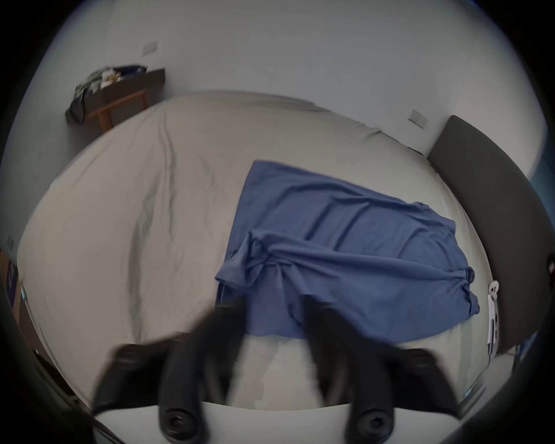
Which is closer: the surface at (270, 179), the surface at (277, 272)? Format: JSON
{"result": "surface at (277, 272)"}
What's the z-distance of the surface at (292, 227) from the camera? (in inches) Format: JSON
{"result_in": 10.2}
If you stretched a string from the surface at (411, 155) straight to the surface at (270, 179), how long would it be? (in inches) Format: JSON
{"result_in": 41.6}
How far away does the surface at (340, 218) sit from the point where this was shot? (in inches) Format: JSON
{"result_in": 11.4}
